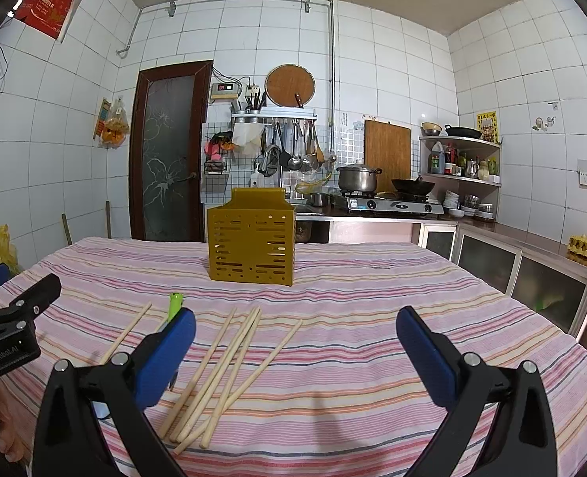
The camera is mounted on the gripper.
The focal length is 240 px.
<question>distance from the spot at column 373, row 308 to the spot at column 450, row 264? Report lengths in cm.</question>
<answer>28.5 cm</answer>
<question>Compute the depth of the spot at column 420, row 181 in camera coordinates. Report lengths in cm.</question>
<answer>140.6 cm</answer>
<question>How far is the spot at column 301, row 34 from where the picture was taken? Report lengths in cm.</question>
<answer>145.3 cm</answer>
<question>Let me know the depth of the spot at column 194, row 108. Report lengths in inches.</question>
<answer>59.7 in</answer>
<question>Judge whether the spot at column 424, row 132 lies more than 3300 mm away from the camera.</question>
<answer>Nope</answer>
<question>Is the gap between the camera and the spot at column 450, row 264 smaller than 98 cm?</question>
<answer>Yep</answer>
